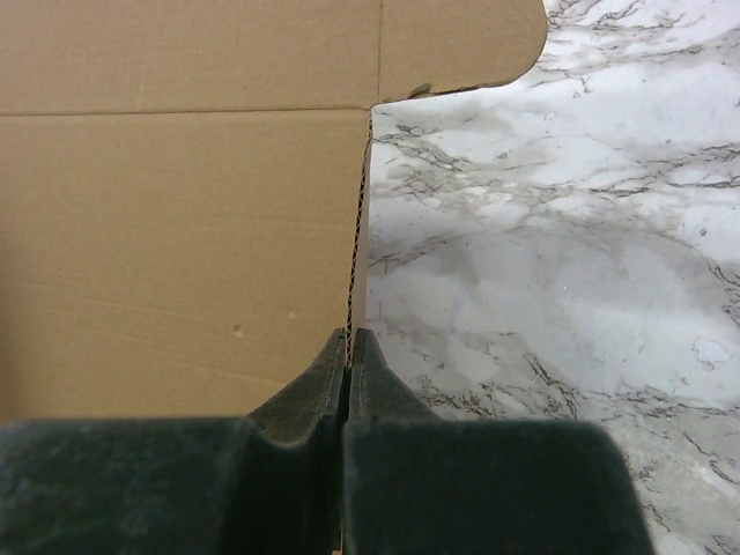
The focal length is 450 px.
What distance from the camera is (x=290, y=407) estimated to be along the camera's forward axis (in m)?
0.084

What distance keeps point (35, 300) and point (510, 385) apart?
245 millimetres

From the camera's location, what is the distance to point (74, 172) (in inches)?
7.62

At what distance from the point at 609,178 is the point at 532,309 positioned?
0.304 ft

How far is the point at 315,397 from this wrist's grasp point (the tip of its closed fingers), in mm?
61

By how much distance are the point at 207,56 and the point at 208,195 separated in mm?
50

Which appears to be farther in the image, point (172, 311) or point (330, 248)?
point (172, 311)

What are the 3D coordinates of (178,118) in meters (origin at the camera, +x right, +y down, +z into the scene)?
(-0.074, -0.062, 0.171)

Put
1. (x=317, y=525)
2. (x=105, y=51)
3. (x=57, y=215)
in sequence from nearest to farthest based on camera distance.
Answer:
(x=317, y=525) → (x=105, y=51) → (x=57, y=215)

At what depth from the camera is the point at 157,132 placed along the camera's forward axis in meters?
0.175

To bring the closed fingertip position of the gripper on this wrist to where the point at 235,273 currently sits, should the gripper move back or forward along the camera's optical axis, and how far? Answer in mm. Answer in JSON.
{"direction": "forward", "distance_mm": 24}

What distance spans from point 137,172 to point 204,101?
44mm

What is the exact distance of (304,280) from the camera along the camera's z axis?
0.162m

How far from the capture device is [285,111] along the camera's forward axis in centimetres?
15.3

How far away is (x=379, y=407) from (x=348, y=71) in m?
0.107

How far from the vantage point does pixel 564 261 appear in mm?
262

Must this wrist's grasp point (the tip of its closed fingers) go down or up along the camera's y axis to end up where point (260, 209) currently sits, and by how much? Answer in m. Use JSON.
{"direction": "up", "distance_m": 0.045}

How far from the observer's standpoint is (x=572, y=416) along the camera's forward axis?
0.232 m

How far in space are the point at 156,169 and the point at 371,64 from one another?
0.097m

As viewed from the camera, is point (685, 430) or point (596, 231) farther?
point (596, 231)

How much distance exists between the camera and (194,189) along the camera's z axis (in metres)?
0.174

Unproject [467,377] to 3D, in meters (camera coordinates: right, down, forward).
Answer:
(0.054, 0.056, 0.261)

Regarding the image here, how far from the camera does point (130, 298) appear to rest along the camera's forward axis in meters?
0.194

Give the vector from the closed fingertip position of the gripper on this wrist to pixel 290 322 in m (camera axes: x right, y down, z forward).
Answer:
(-0.025, -0.004, 0.018)

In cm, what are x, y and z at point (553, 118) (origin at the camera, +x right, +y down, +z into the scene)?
(11.9, -10.8, 29.9)

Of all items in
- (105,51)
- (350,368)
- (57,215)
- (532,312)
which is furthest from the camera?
(532,312)
